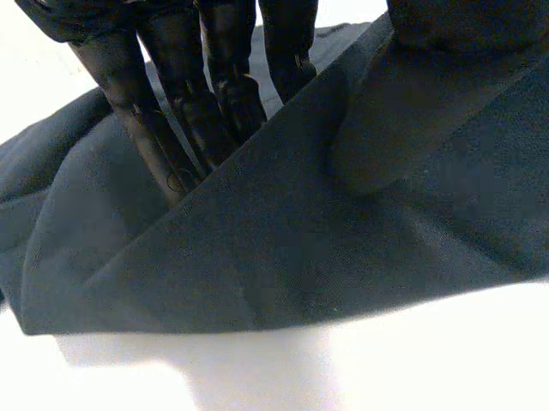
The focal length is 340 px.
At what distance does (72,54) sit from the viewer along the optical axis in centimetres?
62.7

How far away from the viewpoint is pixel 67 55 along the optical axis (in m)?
0.623

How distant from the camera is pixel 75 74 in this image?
2.099 feet
